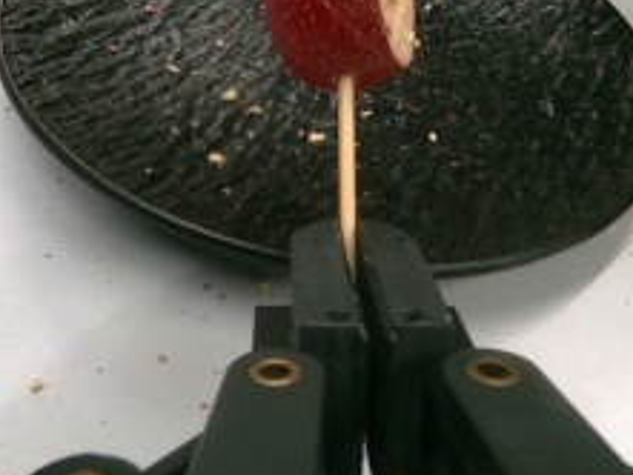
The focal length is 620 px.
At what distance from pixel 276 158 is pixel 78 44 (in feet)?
0.231

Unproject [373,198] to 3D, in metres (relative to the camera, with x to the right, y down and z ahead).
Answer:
(0.015, -0.010, 0.163)

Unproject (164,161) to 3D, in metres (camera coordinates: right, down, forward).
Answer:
(-0.038, -0.019, 0.155)

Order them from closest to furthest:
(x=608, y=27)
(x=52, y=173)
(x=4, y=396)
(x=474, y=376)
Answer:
(x=474, y=376)
(x=4, y=396)
(x=52, y=173)
(x=608, y=27)

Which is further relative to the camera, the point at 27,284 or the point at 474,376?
the point at 27,284

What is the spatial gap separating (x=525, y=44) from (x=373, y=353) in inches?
6.94

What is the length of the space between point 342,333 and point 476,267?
72 millimetres

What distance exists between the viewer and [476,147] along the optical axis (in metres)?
0.187

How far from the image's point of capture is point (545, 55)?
220mm

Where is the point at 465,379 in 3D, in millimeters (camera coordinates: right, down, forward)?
(16, 16, 70)

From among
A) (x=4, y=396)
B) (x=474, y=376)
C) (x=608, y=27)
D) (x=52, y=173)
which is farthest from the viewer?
(x=608, y=27)

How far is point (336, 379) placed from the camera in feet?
0.256

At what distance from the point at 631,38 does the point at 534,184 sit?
0.087 meters

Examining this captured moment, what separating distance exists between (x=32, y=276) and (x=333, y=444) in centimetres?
10.0

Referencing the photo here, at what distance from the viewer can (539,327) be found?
0.532 feet

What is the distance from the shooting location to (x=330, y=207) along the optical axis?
0.158 metres

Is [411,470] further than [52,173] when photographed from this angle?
No

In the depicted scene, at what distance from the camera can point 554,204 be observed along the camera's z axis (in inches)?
6.46

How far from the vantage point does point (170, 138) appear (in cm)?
16.4

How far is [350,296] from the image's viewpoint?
0.084m

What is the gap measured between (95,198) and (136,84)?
37 mm

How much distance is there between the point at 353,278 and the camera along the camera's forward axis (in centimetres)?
9.7

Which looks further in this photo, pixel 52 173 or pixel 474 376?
pixel 52 173
